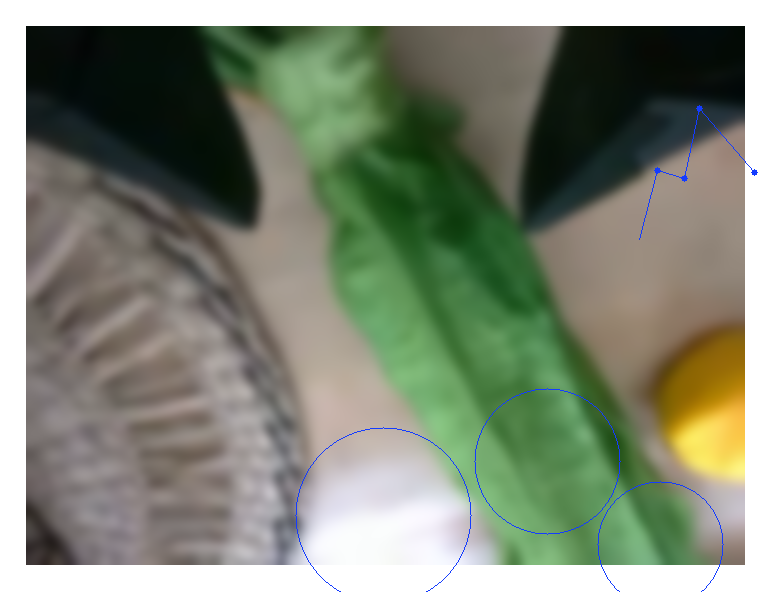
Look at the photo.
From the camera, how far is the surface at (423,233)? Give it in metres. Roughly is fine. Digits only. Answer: 0.12
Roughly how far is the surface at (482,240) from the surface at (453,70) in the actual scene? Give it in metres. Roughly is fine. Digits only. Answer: 0.07
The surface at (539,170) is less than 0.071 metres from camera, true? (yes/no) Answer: No.
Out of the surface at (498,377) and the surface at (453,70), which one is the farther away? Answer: surface at (453,70)
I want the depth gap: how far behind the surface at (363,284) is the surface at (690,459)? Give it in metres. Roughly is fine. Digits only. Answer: 0.04
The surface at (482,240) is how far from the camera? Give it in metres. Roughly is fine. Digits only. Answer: 0.13
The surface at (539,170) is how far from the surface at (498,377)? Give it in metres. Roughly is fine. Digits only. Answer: 0.06
